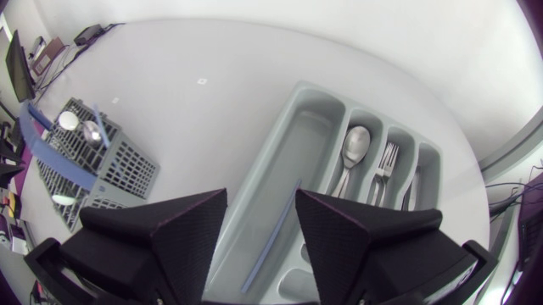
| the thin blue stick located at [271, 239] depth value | 230mm |
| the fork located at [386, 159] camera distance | 268mm |
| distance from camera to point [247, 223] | 243mm |
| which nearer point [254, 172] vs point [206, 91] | point [254, 172] |
